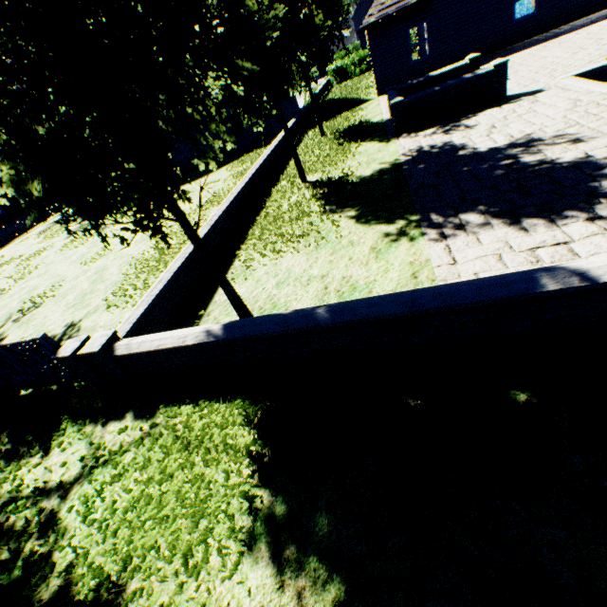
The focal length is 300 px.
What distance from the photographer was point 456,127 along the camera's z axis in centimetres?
952

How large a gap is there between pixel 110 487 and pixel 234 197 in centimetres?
800

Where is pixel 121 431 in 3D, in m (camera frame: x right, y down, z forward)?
(-2.69, 1.89, 4.49)

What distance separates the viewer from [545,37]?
1493 centimetres

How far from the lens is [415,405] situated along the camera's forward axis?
10.8 ft

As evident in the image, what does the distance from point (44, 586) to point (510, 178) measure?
9.30 metres

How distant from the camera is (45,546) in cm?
354

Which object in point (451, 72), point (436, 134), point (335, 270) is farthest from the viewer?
point (451, 72)

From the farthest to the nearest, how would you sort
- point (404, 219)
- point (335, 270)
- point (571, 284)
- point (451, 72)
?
point (451, 72) → point (404, 219) → point (335, 270) → point (571, 284)

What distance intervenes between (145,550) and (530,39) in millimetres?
24697

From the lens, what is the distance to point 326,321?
11.8 feet

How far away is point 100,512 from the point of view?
3.63 m

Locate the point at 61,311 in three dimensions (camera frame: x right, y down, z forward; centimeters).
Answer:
(-750, 25, 940)

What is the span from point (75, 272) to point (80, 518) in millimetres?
11459

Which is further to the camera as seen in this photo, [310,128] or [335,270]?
[310,128]

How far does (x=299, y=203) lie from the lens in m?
9.13

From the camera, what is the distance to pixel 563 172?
18.5 ft

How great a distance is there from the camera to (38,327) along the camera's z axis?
9023 mm

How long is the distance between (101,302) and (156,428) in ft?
20.0

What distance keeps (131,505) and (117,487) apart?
46 cm

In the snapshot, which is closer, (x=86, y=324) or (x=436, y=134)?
(x=86, y=324)

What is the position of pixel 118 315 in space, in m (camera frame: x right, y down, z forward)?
(-4.72, 0.30, 7.72)

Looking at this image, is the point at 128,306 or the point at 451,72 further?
the point at 451,72
